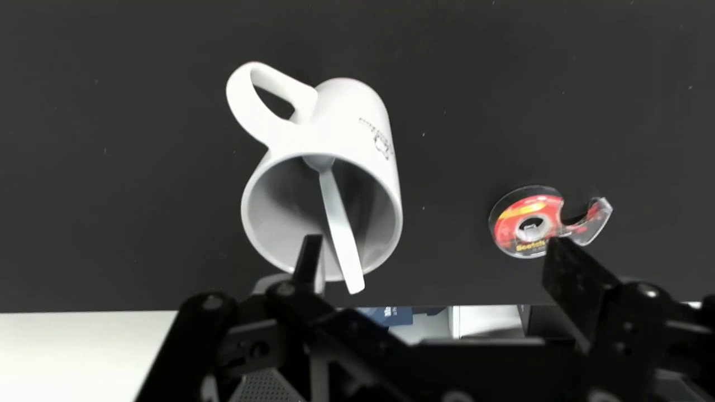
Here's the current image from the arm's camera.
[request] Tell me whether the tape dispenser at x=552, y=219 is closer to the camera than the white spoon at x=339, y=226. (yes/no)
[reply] No.
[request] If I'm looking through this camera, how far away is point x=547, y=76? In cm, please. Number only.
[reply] 28.8
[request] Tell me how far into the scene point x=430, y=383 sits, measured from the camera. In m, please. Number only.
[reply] 0.073
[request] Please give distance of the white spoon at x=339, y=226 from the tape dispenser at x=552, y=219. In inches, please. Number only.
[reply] 7.8
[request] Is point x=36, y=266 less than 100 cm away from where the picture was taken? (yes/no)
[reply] Yes.
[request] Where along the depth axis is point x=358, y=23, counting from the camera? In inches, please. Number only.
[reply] 10.9
